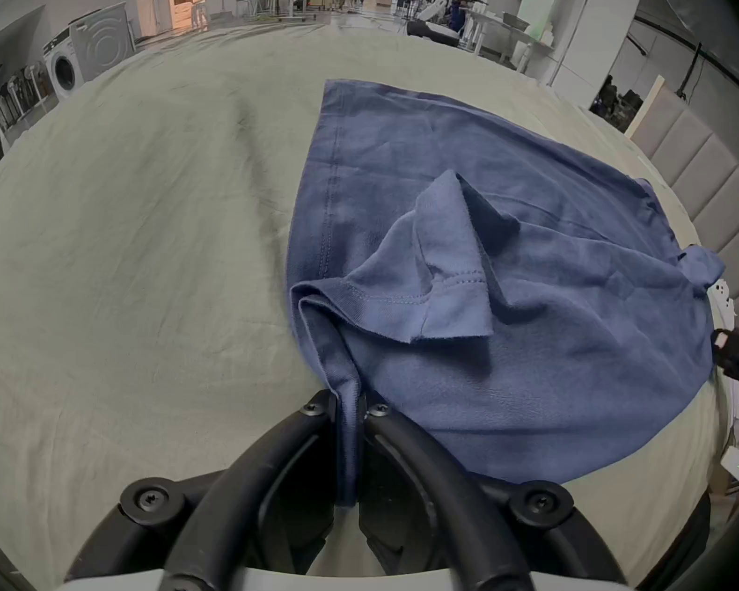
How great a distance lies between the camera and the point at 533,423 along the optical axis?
11.3 cm

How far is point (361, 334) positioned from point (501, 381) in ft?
0.248

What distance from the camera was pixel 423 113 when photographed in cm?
20.3

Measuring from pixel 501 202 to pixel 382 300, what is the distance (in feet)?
0.421

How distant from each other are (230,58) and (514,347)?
0.483 metres

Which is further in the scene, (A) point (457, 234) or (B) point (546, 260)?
(B) point (546, 260)

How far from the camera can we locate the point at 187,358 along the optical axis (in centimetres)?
9.2

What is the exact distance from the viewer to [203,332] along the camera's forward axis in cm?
9.7

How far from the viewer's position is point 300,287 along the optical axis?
0.114 meters

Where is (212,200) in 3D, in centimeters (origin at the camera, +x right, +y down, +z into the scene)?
(-8.5, -5.1, 12.2)

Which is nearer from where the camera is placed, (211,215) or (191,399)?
(191,399)

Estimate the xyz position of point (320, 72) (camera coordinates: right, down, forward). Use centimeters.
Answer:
(-5.1, -25.5, 23.0)

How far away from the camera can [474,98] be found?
0.268 meters

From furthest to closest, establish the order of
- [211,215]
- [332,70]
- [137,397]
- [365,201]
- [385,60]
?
[385,60], [332,70], [365,201], [211,215], [137,397]

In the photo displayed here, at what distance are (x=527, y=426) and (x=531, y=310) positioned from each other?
0.209 ft

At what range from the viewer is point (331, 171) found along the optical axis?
153 mm

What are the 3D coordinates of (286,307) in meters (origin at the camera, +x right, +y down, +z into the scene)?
(-0.036, 0.005, 0.112)

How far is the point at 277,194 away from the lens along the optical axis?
0.133 metres

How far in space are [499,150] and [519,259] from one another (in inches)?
4.83

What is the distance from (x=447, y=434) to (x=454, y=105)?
0.286 m

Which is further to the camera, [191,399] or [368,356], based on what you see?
[368,356]

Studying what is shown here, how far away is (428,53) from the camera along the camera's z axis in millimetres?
384

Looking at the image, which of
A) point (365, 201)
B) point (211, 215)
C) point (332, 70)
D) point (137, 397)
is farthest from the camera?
point (332, 70)
